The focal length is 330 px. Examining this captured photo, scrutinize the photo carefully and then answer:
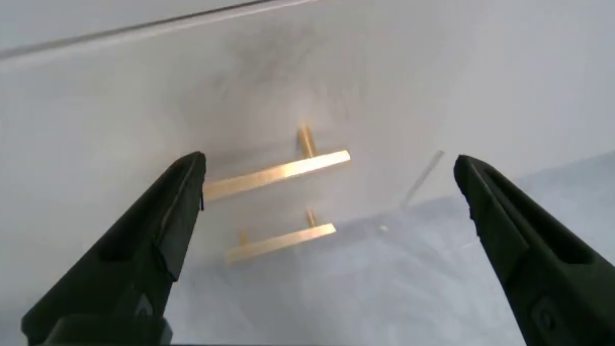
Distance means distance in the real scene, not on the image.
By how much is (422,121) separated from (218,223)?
27.8 centimetres

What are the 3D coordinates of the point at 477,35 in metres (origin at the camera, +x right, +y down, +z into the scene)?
(0.136, -0.109, 0.262)

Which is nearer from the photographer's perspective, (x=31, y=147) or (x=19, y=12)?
(x=19, y=12)

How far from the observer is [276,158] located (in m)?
0.324

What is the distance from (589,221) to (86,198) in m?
0.846

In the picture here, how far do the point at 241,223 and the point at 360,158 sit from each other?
0.614 feet

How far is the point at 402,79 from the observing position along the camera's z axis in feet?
0.922

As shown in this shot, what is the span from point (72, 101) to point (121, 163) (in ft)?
0.241

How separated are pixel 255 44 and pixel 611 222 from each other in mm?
800

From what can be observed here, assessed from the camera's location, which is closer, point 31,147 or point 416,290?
point 31,147

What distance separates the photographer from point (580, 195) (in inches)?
26.86

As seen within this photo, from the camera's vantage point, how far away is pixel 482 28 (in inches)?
10.16

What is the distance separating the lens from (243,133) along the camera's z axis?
27.6cm

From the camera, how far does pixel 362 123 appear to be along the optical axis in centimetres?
32.1

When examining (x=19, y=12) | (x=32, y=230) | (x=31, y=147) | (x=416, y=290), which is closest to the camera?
(x=19, y=12)

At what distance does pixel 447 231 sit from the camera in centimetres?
67.0

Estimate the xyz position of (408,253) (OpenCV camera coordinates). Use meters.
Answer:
(0.198, 0.158, 0.657)

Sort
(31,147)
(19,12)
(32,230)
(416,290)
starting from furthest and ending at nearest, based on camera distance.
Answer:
(416,290), (32,230), (31,147), (19,12)

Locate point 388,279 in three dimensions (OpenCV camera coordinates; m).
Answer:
(0.156, 0.205, 0.640)

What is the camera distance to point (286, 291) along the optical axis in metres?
0.645

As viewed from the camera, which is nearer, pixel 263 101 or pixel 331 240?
pixel 263 101

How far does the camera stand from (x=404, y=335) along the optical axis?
59.8 centimetres

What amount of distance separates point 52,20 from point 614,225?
898 millimetres
